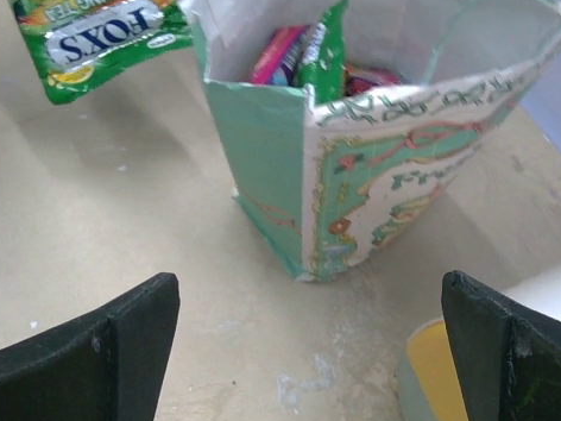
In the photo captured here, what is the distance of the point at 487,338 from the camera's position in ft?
0.350

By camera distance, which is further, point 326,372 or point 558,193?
point 558,193

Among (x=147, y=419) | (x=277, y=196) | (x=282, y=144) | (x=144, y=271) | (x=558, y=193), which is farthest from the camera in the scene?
(x=558, y=193)

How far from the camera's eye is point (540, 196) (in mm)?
544

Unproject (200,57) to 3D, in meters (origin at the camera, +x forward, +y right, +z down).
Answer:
(0.271, -0.045, -0.086)

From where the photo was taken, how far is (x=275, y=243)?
0.442 meters

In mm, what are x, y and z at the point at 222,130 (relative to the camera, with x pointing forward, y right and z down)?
(300, -36, -50)

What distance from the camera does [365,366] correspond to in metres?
0.432

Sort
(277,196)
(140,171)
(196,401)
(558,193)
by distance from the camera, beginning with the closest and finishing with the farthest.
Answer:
(277,196)
(196,401)
(140,171)
(558,193)

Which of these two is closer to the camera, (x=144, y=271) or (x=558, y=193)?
(x=144, y=271)

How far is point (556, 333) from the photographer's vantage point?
8.8cm

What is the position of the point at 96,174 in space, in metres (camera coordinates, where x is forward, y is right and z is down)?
(0.471, -0.179, -0.035)

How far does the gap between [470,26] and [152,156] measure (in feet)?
1.044

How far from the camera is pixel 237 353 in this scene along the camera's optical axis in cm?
42.1

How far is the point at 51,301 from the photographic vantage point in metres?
0.417

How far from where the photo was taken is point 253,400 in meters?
0.407

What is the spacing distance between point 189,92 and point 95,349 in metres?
0.463

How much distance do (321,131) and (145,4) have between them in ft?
0.731

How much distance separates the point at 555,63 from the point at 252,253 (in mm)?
439

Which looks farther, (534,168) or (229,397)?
(534,168)

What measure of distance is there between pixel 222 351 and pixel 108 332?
33.5cm

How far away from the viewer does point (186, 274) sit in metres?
0.444

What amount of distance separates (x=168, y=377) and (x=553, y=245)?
442 mm
